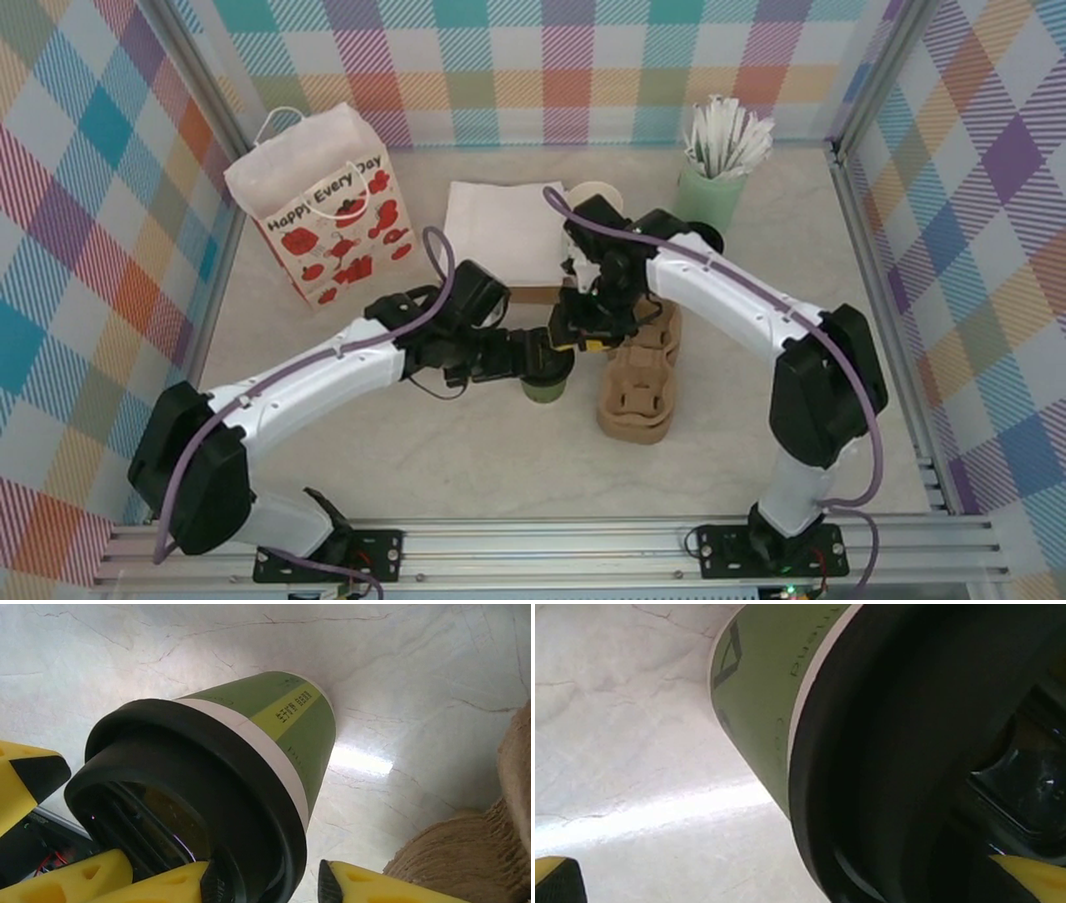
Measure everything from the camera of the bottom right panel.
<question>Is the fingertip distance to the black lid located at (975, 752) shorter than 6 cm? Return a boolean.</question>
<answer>True</answer>
